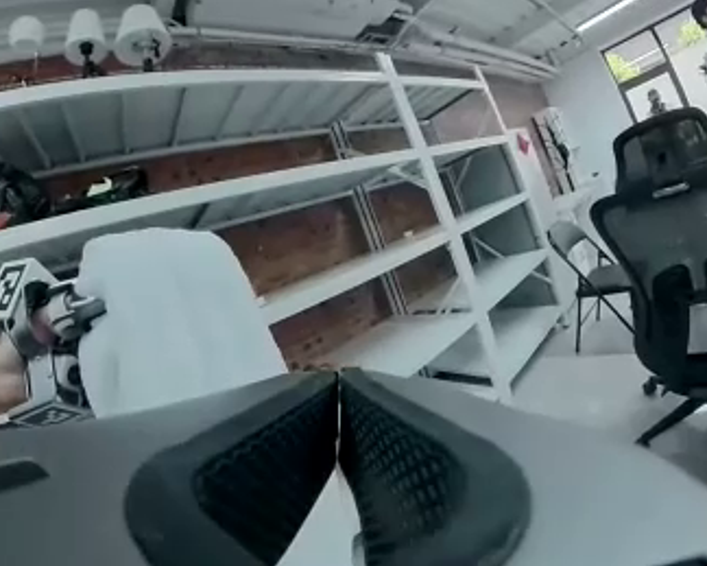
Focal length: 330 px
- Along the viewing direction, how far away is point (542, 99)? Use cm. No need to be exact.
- 437 cm.
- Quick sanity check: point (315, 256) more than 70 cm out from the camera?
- Yep.
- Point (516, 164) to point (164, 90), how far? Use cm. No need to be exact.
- 214 cm.
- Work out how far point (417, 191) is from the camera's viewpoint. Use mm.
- 2348 mm.
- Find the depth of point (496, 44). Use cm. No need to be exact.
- 322 cm.
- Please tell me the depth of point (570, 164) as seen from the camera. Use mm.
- 3505 mm.
